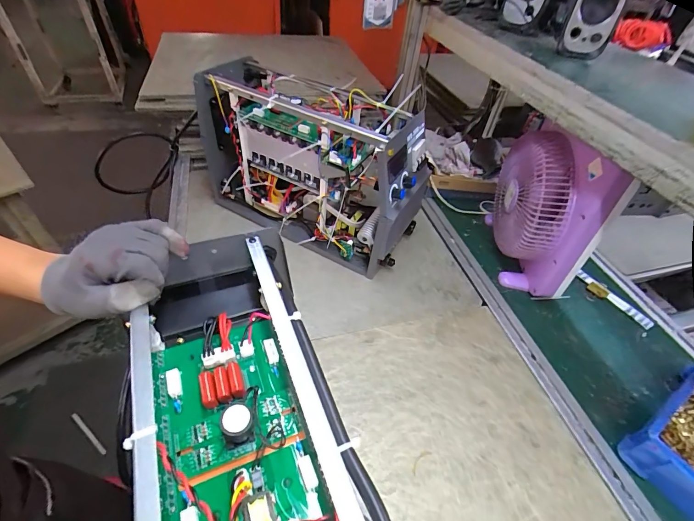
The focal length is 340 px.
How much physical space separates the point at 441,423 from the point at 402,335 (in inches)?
6.50

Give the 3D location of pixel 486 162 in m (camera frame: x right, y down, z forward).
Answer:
(0.402, -0.281, 0.983)

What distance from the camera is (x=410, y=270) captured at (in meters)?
0.76

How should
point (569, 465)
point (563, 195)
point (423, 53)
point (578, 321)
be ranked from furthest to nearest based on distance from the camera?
point (423, 53) → point (578, 321) → point (563, 195) → point (569, 465)

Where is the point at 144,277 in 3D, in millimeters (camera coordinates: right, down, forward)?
(-175, 14, 295)

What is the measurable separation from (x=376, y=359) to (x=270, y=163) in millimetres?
467

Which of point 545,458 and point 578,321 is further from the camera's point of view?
point 578,321

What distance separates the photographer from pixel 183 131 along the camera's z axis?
1.03 m

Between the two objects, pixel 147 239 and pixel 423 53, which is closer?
pixel 147 239

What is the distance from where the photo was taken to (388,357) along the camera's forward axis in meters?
0.62

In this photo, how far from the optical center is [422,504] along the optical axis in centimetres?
47.2

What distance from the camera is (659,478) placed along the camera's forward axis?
0.50m

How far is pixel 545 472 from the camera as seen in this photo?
50.8 cm

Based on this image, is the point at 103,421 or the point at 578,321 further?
the point at 103,421

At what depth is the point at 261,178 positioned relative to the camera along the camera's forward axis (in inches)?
33.24

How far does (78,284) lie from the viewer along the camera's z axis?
0.941ft

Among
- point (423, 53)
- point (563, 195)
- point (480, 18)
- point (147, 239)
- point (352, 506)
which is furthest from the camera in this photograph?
point (423, 53)

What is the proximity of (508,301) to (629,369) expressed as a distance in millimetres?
236

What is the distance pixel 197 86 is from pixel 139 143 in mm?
360

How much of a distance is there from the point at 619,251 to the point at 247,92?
3.171 feet

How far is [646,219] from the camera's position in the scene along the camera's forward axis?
999 mm

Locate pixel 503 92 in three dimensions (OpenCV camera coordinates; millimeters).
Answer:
(509, -547, 1113)

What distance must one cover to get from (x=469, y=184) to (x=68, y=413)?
5.215ft
